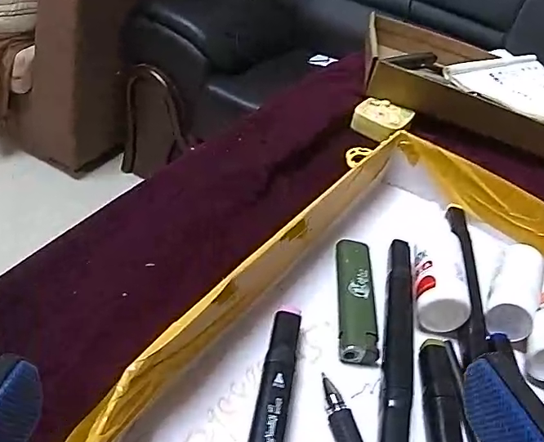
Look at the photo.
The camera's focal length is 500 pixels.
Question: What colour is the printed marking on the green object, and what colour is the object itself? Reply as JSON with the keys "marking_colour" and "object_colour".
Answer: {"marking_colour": "white", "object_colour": "green"}

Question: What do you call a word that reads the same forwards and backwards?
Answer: A palindrome

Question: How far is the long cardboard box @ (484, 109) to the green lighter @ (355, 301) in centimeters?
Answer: 27.3 cm

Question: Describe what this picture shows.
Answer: A white tray edged with yellow tape holds pens, markers, a green lighter and white bottles on a dark red cloth, with a black sofa behind it.

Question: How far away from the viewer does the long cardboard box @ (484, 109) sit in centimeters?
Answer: 42.4 cm

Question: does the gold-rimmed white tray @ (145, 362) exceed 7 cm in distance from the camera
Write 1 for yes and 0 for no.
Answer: 1

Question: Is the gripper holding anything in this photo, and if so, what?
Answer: The gripper does not appear to be holding anything.

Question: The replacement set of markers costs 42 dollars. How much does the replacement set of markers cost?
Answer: The replacement set of markers costs 42 dollars.

